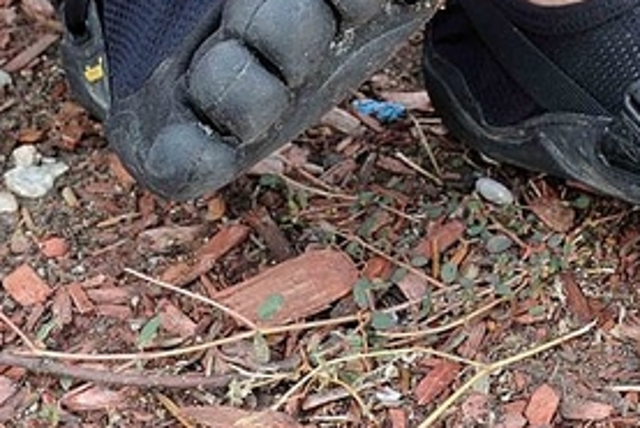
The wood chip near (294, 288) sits 585 mm from the camera.
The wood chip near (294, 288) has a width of 17 mm.
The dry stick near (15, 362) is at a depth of 566 mm.
